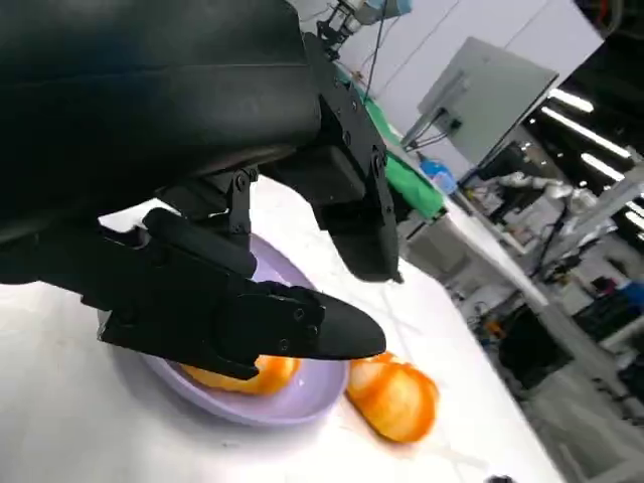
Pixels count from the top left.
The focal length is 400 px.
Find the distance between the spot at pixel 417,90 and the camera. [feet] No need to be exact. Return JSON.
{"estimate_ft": 7}
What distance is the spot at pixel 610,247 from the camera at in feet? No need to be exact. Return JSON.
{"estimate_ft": 14}
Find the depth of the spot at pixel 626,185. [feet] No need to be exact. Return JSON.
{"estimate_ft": 6}
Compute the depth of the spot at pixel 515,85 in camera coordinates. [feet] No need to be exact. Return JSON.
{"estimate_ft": 4}
